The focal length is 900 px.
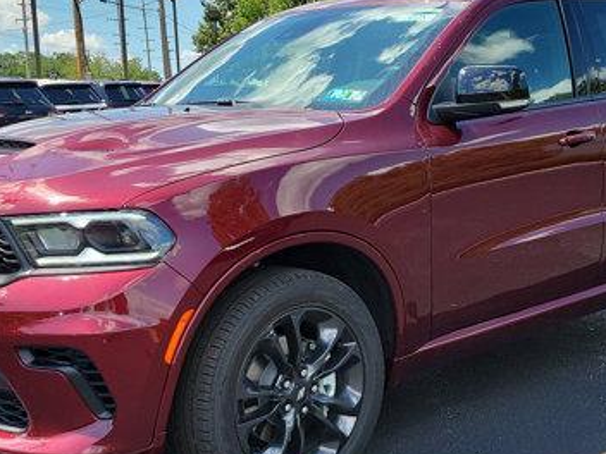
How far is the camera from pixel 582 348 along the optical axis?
4.77 meters

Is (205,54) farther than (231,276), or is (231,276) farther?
(205,54)

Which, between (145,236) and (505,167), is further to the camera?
(505,167)

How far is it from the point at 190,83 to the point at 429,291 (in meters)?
1.73

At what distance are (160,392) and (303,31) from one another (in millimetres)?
2057

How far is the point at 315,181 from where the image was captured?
2.98 meters

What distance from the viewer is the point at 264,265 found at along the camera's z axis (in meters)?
2.96

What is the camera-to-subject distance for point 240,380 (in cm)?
281

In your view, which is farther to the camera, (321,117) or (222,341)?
(321,117)

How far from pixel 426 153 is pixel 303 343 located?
85 cm

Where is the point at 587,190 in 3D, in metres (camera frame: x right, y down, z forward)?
(1.25, -0.16, 3.90)

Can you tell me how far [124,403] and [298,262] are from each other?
2.66 feet

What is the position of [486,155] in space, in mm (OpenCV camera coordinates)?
(714, -277, 3482)

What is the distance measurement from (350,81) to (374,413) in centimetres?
130

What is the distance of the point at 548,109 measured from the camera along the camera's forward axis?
12.4 ft

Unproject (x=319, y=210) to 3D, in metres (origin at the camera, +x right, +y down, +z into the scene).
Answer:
(0.05, -0.05, 2.96)

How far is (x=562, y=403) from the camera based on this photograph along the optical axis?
3.96m

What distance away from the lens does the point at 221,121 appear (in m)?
3.30

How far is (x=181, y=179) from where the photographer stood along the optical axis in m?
2.74

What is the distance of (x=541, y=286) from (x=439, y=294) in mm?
646

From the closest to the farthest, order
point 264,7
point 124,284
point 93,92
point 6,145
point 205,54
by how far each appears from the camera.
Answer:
point 124,284, point 6,145, point 205,54, point 93,92, point 264,7

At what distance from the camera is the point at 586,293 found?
13.2 feet

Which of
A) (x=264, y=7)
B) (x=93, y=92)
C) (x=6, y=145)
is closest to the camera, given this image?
(x=6, y=145)
